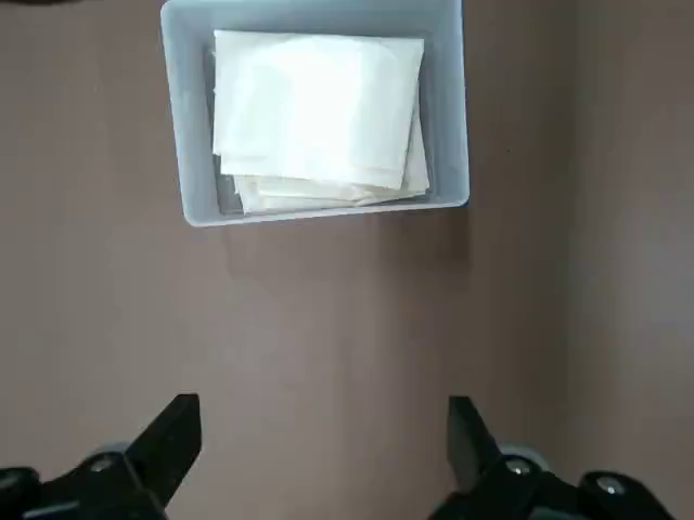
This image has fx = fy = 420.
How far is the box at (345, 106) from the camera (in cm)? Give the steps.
Actual size: about 33.2 cm
Endpoints: (172, 113), (464, 102)
Apparent size = sqrt((464 - 172)^2 + (113 - 102)^2) = 292 px
Depth = focal length * actual size / apparent size = 420 * 33.2 / 292 = 47.8 cm
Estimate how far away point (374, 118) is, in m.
0.53
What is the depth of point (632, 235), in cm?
58.8
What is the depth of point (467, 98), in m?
0.57
